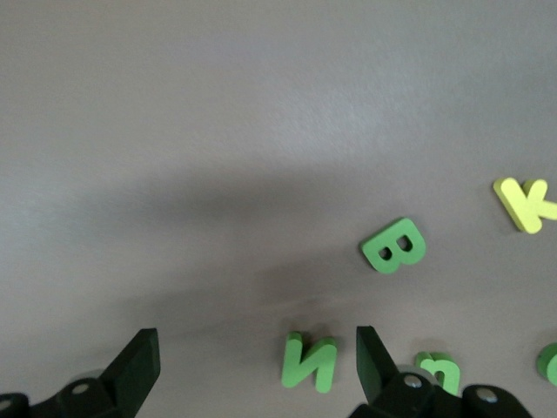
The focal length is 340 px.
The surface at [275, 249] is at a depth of 19.5 cm.
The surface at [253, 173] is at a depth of 19.0 cm.
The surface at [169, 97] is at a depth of 18.7 cm.
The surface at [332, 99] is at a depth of 18.2 cm.
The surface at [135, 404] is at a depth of 12.4 cm.
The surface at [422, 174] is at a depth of 18.5 cm.
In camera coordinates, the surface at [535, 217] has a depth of 17.7 cm.
